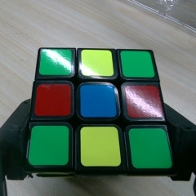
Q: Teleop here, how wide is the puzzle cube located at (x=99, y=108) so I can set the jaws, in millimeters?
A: 48mm.
